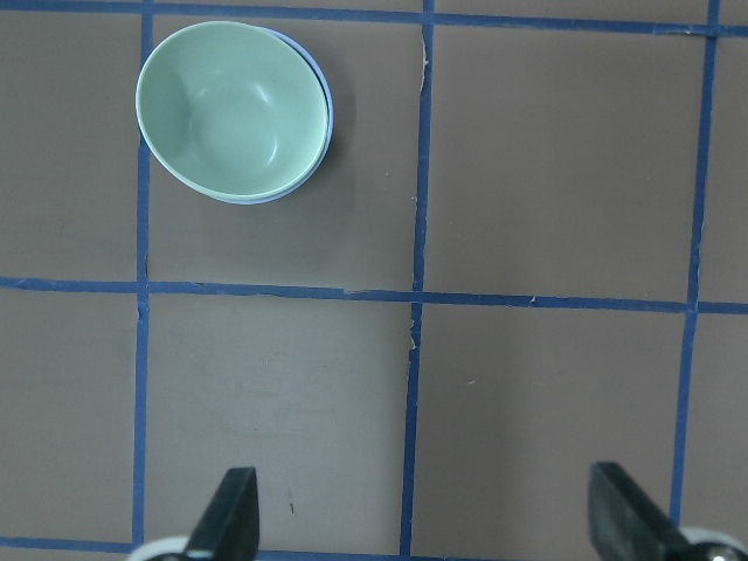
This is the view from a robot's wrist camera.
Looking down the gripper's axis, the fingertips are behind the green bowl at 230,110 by 31.8cm.
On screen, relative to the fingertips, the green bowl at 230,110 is higher.
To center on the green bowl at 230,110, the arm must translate left.
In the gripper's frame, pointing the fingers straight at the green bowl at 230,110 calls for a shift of 13.9cm left and 16.8cm up.
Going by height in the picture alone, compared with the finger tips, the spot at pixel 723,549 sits lower.
